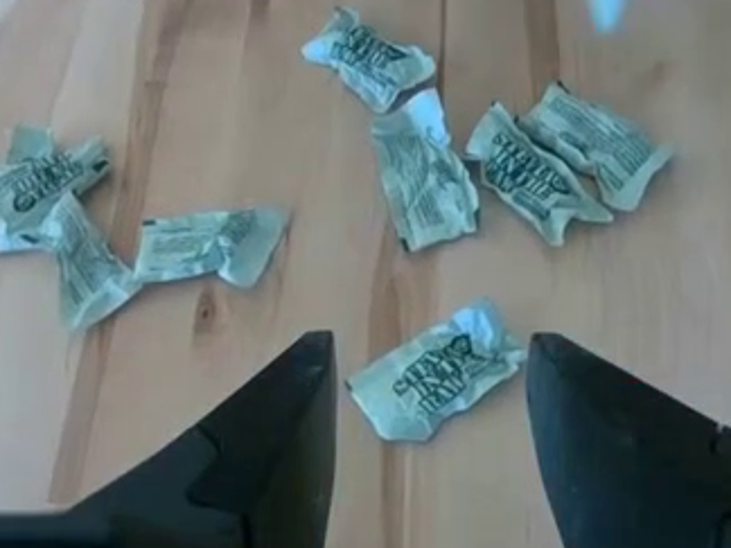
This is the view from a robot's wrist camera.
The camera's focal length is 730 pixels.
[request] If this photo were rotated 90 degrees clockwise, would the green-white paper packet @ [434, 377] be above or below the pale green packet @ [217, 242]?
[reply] Below.
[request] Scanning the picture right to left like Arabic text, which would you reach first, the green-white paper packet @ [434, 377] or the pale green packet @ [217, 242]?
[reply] The green-white paper packet.
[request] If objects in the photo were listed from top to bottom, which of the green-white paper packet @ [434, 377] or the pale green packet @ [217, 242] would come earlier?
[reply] The pale green packet.
